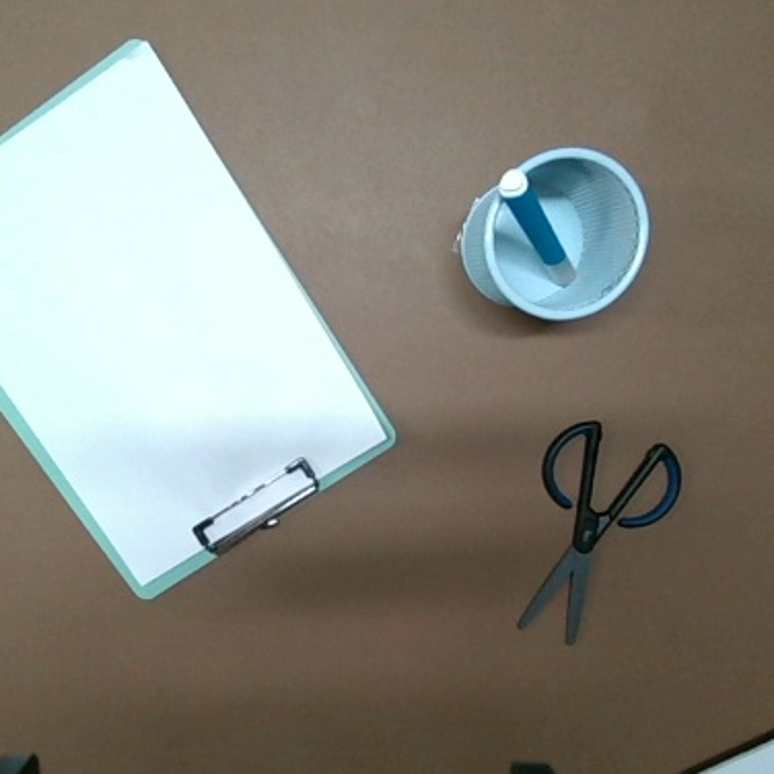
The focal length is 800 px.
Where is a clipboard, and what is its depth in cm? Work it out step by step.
Position in the image: (93, 262)
Edge pixels: (5, 134), (283, 513)
Span in pixels = √((283 − 5)² + (513 − 134)²) = 470 px
True span ≈ 30.7 cm
Depth = focal length × true span / span in pixels = 800 × 30.7 / 470 = 52.3 cm
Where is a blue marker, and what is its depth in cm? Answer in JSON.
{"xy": [515, 188], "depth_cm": 40.6}
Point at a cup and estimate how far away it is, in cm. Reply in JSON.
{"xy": [591, 200], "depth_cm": 47.7}
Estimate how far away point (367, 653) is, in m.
0.591
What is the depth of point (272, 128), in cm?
51.1
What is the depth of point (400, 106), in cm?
50.7
